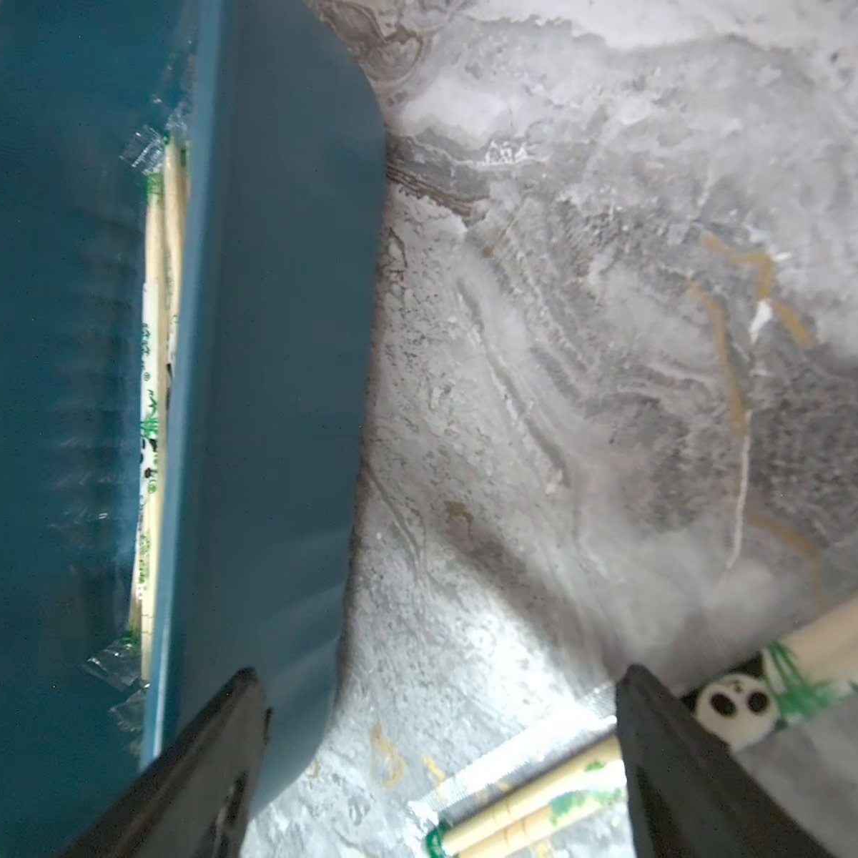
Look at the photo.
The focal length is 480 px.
Measure the sideways offset of the shallow dark teal plastic tray at (69, 87) from the jaws. Answer in mm.
Answer: left: 143mm
From the gripper's perspective, how far above or below its aim is the shallow dark teal plastic tray at (69, 87)? Answer in mm.
Answer: up: 113mm
Is the shallow dark teal plastic tray at (69, 87) beyond where the jaws end up after a 100mm advance along their pointing direction? Return a boolean.
Answer: true
How far must the end effector travel sideways and vertically to aim directly at the panda at (737, 707)? Answer in mm.
Answer: right: 56mm, down: 1mm
